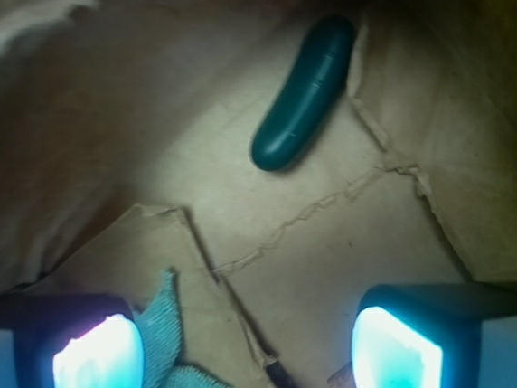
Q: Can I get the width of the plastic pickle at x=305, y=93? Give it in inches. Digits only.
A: 1
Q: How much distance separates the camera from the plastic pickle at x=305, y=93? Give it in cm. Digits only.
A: 13
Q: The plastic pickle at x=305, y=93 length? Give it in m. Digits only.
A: 0.07
